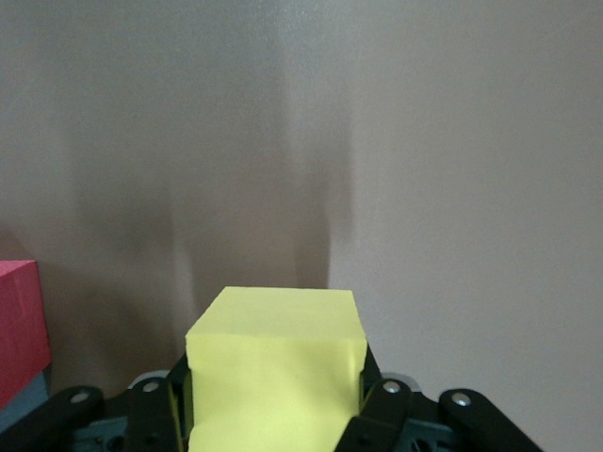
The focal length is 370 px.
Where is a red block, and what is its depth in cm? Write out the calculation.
Location: (24, 334)
Opposite edges: (25, 261), (25, 386)
Apparent size = 386 - 261 = 125 px
Physical size ≈ 6.4 cm
Depth = focal length · physical size / apparent size = 370 · 6.4 / 125 = 18.9 cm
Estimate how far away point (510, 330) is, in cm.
23.0
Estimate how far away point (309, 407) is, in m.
0.124
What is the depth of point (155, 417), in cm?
9.1
